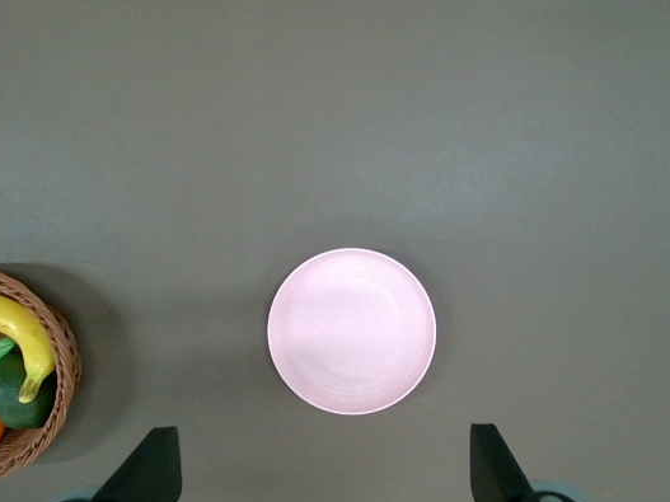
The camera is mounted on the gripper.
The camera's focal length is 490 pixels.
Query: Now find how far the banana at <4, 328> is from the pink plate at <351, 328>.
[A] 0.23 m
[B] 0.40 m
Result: B
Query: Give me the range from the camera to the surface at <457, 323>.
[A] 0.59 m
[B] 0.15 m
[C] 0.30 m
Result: A
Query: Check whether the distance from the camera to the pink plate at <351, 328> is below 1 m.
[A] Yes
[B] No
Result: A
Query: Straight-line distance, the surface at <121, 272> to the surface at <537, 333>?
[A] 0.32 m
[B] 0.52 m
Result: B
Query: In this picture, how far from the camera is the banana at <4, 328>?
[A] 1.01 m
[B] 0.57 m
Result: B
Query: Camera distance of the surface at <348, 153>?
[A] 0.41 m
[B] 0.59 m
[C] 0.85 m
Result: B
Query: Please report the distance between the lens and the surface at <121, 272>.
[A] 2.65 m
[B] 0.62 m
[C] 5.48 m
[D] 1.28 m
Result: B
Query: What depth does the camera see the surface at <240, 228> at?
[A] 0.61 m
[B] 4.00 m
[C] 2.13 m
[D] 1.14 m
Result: A
